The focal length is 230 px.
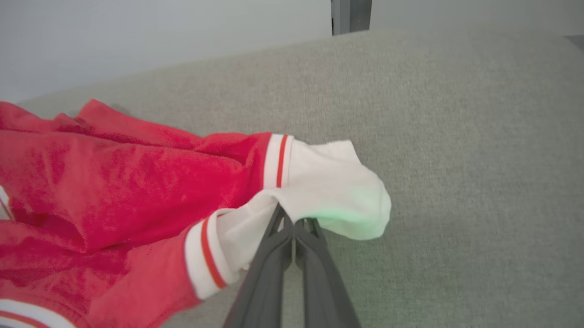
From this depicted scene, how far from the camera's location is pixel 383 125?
214 mm

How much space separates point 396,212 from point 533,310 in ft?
0.358

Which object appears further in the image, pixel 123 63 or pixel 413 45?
pixel 123 63

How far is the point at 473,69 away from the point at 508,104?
0.048 metres

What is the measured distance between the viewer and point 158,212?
0.590 ft

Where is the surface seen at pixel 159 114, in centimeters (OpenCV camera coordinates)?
(-15.4, -5.9, 26.6)

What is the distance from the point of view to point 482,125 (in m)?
0.199

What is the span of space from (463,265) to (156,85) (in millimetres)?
372

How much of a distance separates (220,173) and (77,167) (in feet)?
0.370

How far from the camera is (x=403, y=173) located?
0.631 ft

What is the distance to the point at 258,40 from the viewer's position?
476 mm

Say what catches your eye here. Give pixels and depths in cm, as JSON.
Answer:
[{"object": "dark upright post", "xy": [350, 16], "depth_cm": 50.7}, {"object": "pale wall", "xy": [160, 37], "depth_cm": 46.4}, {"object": "garment", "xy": [113, 182], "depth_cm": 17.5}]

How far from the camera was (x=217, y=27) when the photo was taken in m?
0.447

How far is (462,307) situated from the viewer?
15.2 cm

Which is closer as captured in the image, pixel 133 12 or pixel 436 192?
pixel 436 192

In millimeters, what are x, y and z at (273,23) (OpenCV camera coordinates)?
(-33, -277, 441)

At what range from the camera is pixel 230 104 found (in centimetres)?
25.4

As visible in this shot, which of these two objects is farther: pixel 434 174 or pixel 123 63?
pixel 123 63
